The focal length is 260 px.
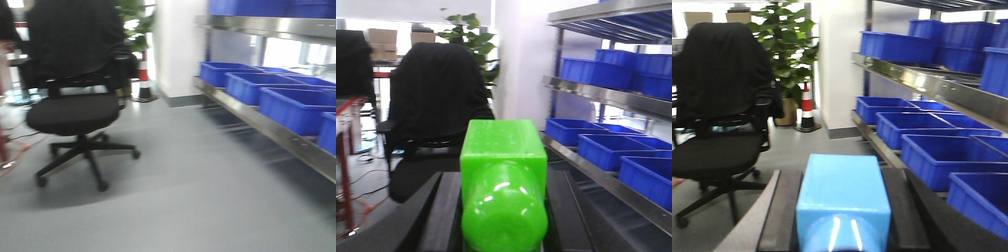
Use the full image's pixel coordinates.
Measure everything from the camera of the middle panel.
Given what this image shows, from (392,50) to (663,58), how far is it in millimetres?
2167

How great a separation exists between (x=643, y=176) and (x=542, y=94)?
118.2 centimetres

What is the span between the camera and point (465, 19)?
2.59 m

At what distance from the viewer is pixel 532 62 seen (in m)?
2.35

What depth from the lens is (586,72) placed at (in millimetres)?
1820

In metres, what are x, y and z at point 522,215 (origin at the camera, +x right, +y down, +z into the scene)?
(0.007, 0.029, 0.075)

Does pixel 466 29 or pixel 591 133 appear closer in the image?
pixel 591 133

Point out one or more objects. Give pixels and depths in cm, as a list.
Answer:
- green block (504, 152): 8.7 cm

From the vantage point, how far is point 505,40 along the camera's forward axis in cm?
261.1

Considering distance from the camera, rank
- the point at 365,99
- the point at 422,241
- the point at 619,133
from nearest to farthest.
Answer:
the point at 422,241, the point at 365,99, the point at 619,133

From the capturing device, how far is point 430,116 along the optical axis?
62.18 inches

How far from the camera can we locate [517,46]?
2333 mm

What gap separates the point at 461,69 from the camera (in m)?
1.61

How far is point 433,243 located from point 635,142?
2.17 meters

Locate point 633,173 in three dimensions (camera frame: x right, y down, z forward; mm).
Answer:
(789, 342, 1518)

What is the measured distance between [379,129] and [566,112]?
1762mm

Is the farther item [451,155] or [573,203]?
[451,155]

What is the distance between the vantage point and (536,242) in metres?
0.08
